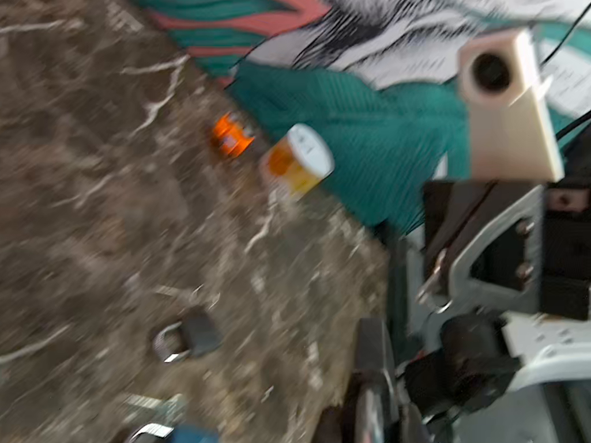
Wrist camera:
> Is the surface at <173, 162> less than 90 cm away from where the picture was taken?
yes
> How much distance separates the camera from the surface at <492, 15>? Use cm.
about 48.8 cm
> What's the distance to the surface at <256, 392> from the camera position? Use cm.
about 36.2 cm
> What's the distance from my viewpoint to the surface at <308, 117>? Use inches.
about 25.2 in
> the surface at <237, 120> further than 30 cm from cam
yes
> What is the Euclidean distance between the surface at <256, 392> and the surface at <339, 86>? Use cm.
about 42.7 cm
